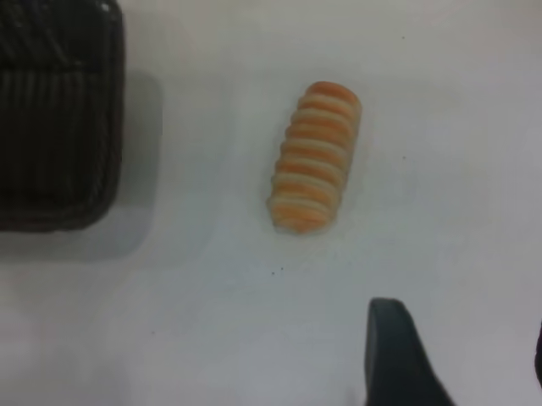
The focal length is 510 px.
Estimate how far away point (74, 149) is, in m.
0.492
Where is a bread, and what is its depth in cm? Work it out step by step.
Position in the image: (317, 150)
Edge pixels: (295, 232), (334, 84)
Apparent size = √((334 − 295)² + (232 − 84)²) = 153 px
Actual size ≈ 14.3 cm
Distance from the camera = focal length × actual size ÷ apparent size = 510 × 14.3 ÷ 153 = 47.7 cm
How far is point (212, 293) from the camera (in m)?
0.442
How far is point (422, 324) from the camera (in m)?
0.426
